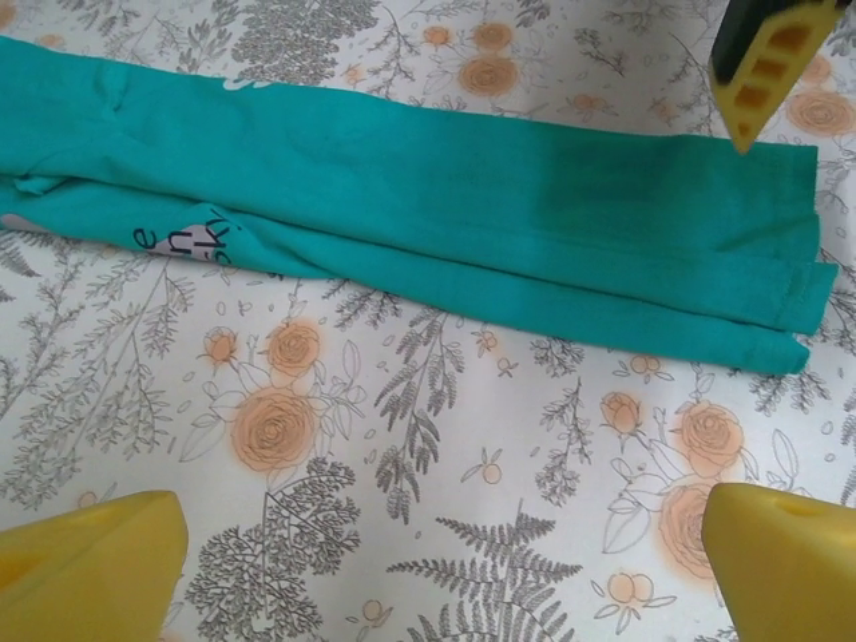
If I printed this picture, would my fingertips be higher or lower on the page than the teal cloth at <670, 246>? In the picture, the fingertips appear lower than the teal cloth at <670, 246>.
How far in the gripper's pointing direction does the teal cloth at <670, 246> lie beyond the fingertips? The teal cloth at <670, 246>: 0.179 metres.
